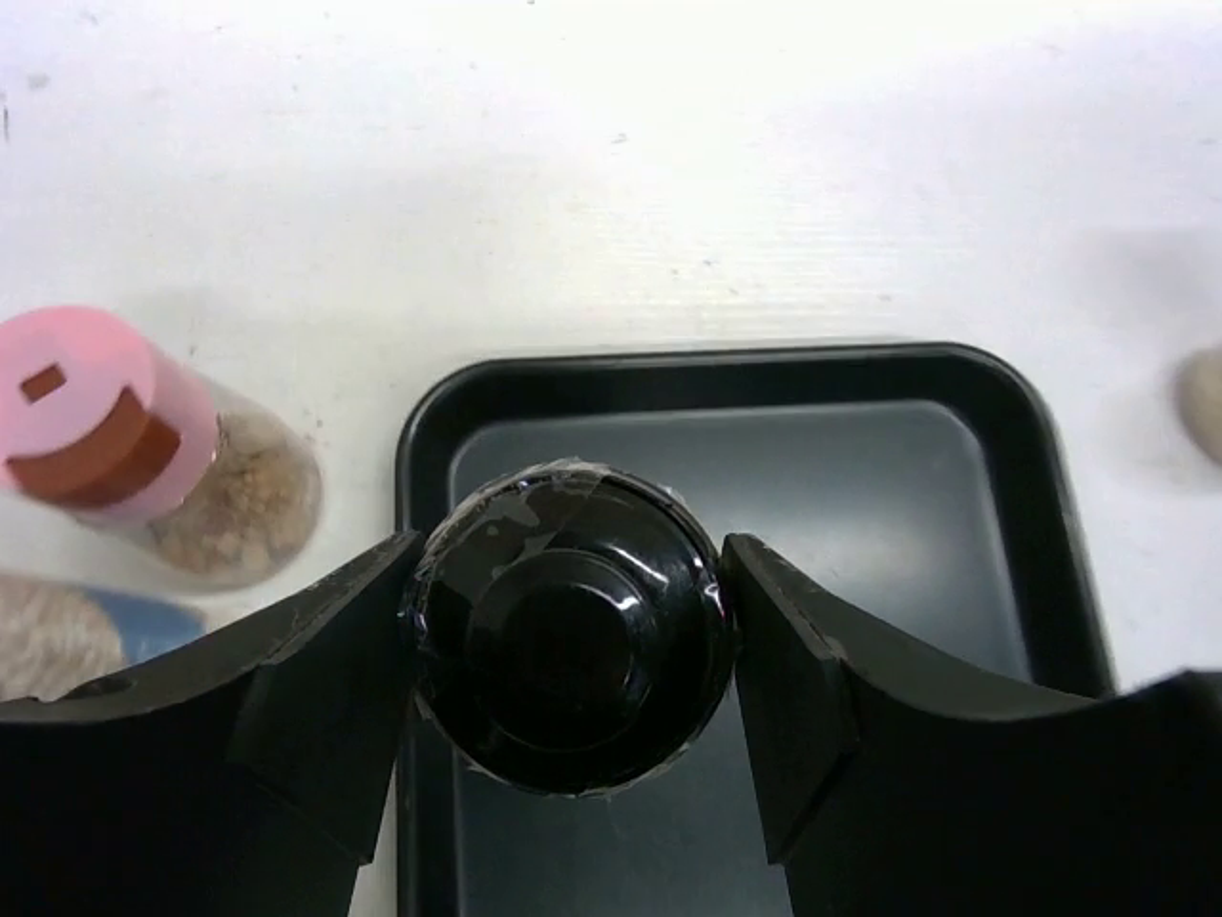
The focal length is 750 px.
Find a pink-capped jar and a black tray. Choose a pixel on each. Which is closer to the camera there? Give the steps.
Pink-capped jar: pixel (125, 440), depth ≈ 16.7 cm
Black tray: pixel (898, 469), depth ≈ 29.0 cm
Comparison: 16.7 < 29.0
Closer: pink-capped jar
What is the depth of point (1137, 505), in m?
0.294
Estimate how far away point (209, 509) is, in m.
0.233
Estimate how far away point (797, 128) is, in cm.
33.0
